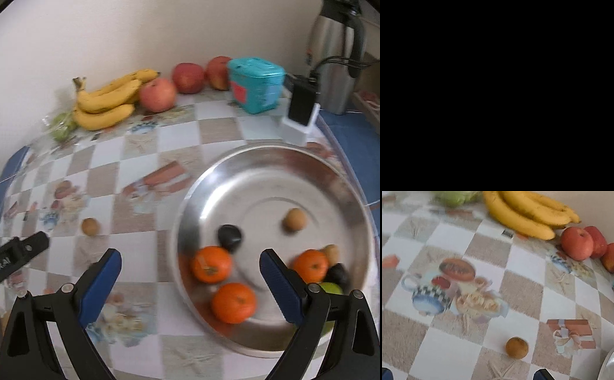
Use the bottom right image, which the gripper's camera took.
Which sits closer to the camera, pixel (517, 279) or the small brown fruit seen at (517, 348), in this frame? Answer: small brown fruit seen at (517, 348)
How much more remote from the camera is pixel (514, 220) than pixel (525, 365), in metres? Answer: 0.125
hey which is further back, pixel (562, 252) or pixel (386, 333) Answer: pixel (562, 252)
Quick one: depth of pixel (399, 200), in metres? Answer: 0.318
Please verify whether the lens is less than 0.1 m from pixel (435, 238). Answer: Nope.
The small brown fruit seen at (517, 348) to pixel (517, 279), how far, in metres? Answer: 0.112
